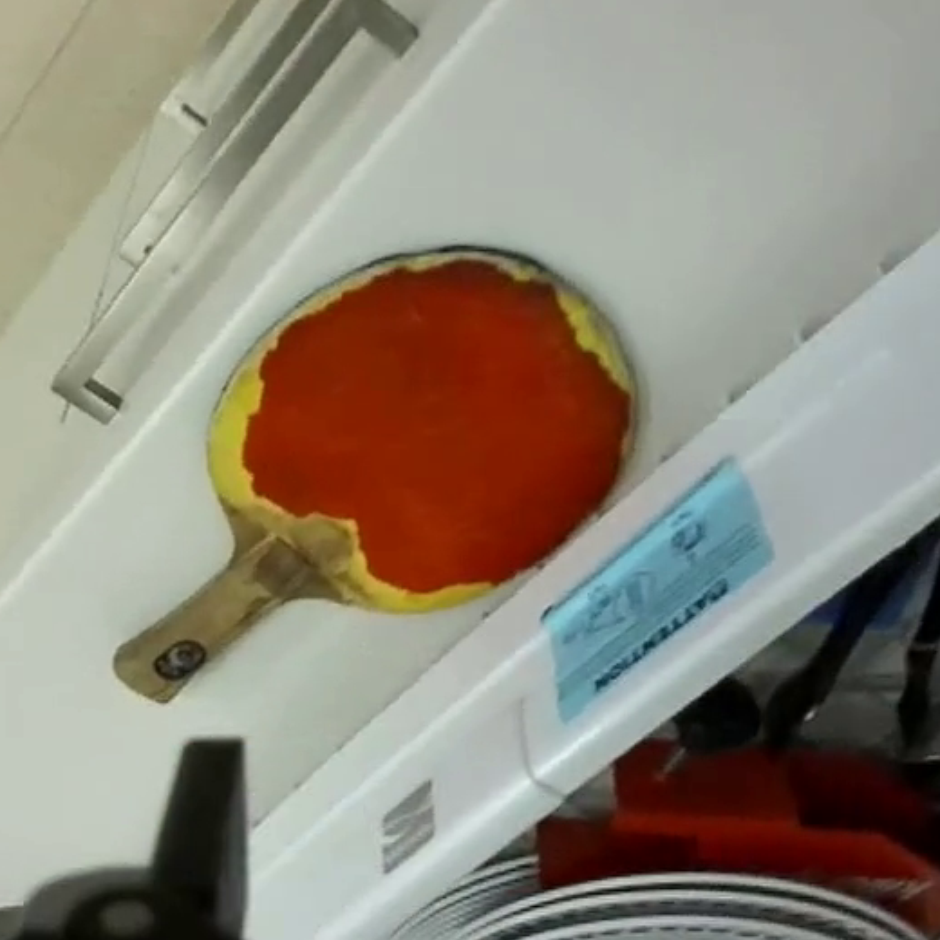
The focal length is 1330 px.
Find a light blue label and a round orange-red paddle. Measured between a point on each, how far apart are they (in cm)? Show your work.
Light blue label: at (657, 592), depth ≈ 49.6 cm
Round orange-red paddle: at (443, 429), depth ≈ 51.8 cm
Gap across the image ≈ 10.1 cm
Depth gap = 51.8 - 49.6 = 2.2 cm
Distance = √(gap across the image² + depth gap²) = √(10.1² + 2.2²) = 10.3 cm
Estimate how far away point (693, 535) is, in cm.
49.5
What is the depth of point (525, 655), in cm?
55.2
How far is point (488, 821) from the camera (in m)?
0.524
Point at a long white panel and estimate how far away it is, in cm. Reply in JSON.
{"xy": [892, 384], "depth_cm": 44.3}
